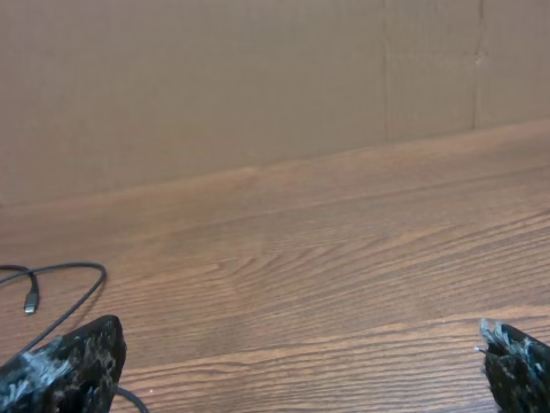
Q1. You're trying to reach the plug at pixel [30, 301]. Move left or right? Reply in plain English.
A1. To bring the tool in line with the plug at pixel [30, 301], nudge it left.

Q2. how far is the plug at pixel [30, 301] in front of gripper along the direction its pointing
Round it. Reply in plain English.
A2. For the fingertips to be even with the plug at pixel [30, 301], the arm must advance 24 centimeters.

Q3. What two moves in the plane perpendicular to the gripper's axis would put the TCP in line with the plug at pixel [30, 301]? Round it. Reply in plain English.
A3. In the tool frame, pointing the fingers straight at the plug at pixel [30, 301] calls for a shift of 30 centimeters to the left and 19 centimeters down.

